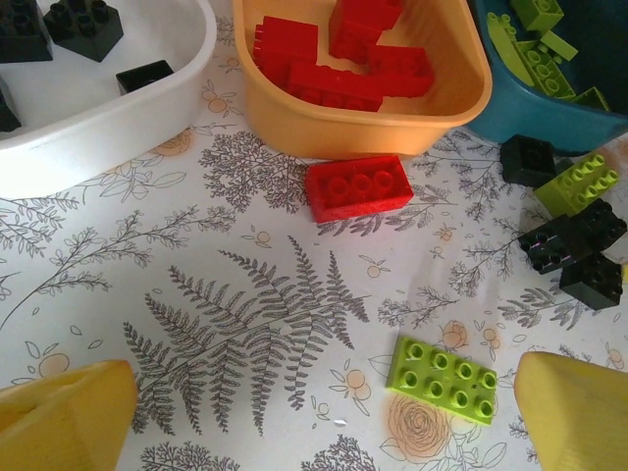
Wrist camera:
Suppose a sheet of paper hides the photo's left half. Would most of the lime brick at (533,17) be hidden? No.
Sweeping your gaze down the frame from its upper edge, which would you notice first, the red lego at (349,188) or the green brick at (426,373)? The red lego.
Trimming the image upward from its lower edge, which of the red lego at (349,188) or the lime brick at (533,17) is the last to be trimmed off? The lime brick.
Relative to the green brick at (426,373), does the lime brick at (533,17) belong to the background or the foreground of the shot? The background.
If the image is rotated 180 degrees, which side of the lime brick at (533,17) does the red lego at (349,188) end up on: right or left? Right.
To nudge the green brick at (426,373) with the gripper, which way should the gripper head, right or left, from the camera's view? Right.
